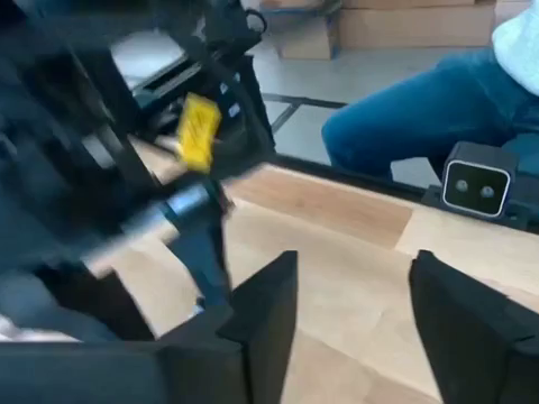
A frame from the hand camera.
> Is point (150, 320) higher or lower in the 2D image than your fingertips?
lower
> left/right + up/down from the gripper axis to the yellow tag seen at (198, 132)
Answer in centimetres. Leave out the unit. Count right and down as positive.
[-6.5, -3.1]
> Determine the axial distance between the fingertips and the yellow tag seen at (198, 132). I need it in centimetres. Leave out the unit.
6.2
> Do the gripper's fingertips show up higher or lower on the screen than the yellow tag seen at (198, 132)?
lower
